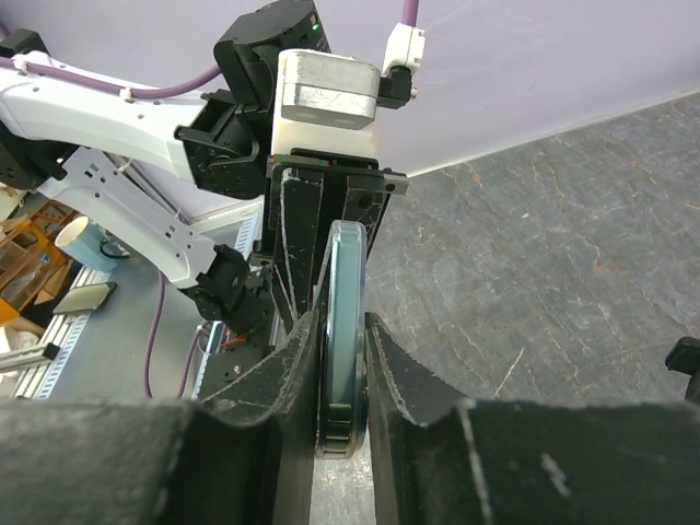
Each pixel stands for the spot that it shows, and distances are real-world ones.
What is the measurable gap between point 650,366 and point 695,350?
0.207 m

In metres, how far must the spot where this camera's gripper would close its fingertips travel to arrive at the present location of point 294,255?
0.095

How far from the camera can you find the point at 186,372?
2.155 feet

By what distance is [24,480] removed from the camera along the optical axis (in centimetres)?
3.0

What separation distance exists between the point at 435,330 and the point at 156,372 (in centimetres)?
45.9

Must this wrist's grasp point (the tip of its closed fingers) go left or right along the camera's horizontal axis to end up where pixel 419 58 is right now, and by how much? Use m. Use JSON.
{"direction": "right", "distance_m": 0.035}

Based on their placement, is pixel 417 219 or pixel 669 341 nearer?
pixel 669 341

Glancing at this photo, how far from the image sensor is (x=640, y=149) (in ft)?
1.892

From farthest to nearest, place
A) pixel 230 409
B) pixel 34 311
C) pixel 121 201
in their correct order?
pixel 34 311 → pixel 121 201 → pixel 230 409

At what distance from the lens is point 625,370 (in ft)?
1.382

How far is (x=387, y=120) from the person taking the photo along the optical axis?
0.729 meters

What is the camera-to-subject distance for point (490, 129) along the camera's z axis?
73.5cm

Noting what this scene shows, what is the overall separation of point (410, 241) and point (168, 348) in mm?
438

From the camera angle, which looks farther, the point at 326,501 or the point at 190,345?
the point at 190,345

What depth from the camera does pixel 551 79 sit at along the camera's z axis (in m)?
0.663

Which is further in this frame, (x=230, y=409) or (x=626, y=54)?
(x=626, y=54)

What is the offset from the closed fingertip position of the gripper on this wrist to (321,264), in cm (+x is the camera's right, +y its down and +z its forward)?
(-1.4, -2.0, 9.8)

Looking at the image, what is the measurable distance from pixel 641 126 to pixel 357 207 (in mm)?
578

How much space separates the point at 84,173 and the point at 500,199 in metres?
0.529

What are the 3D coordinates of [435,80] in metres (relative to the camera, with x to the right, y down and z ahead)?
(0.139, -0.290, 0.674)

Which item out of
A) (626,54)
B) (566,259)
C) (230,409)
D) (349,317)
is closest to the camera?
(230,409)

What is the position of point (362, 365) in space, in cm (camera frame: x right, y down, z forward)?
(0.4, 2.8, 11.5)

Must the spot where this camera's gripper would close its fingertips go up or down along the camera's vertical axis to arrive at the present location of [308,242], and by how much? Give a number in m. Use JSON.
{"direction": "up", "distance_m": 0.032}

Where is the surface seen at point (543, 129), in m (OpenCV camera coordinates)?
(0.315, -0.216, 0.686)

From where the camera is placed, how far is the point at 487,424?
3.3cm

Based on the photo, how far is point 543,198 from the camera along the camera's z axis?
59.3cm

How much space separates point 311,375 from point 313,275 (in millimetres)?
155
